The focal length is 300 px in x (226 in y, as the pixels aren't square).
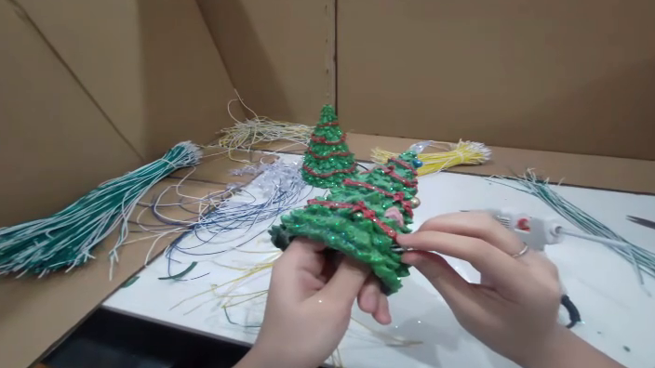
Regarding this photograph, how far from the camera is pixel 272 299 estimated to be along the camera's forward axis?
17.9 cm

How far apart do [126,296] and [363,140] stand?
0.561 meters

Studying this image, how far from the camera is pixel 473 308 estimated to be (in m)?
0.168

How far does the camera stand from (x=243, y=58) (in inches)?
26.43

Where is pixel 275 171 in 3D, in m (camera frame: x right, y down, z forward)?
(-0.092, -0.032, 0.539)

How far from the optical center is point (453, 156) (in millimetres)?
533

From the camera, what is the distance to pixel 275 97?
72.4cm

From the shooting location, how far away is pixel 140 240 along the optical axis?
1.249 ft

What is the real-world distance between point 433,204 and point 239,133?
0.467m

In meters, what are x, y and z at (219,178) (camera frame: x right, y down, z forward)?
(-0.184, -0.015, 0.518)

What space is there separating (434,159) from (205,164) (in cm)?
42.3

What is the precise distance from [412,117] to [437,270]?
1.943 ft

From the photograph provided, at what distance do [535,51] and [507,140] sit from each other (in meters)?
0.249

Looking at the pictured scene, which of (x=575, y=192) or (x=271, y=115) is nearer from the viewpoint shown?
(x=575, y=192)

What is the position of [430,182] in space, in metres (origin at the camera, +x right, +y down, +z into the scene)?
(0.186, -0.005, 0.518)

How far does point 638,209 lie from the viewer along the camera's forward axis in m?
0.430

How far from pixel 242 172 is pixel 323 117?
8.05 inches

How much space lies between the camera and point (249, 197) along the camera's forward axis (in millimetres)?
464

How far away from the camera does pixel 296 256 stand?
0.595ft
